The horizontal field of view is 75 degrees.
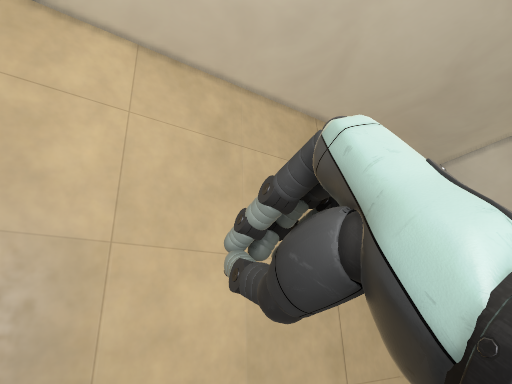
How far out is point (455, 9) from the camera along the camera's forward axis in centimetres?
113.5

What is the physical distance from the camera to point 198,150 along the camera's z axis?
1225mm

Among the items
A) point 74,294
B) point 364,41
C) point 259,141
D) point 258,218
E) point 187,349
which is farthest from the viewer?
point 259,141

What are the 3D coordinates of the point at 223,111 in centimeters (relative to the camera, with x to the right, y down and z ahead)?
(-13.4, -33.1, 136.0)

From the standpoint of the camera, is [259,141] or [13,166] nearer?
[13,166]

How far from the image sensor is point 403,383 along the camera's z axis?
1420 mm

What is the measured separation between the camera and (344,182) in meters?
0.109

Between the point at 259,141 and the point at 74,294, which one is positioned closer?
the point at 74,294

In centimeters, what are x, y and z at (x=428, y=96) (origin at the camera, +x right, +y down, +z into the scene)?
(81.7, -45.2, 156.8)

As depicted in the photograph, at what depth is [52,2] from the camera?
106.5 cm

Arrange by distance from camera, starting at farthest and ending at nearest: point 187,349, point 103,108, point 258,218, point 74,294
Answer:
point 103,108
point 187,349
point 74,294
point 258,218

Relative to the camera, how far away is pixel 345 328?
4.394ft

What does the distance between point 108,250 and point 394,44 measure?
1.242 m

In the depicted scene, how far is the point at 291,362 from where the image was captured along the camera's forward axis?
114.7cm

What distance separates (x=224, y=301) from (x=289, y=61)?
94.9 cm

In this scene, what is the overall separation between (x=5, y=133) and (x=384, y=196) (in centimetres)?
107.9

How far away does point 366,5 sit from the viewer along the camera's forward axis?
3.642ft

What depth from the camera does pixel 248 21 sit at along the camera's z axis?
115.4 centimetres

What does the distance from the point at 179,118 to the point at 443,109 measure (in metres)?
1.313

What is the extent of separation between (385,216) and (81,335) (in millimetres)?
954

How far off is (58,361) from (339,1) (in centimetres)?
131.2

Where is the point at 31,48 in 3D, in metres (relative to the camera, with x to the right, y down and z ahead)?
(-0.681, -0.435, 1.004)

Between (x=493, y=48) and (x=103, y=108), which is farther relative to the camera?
(x=493, y=48)
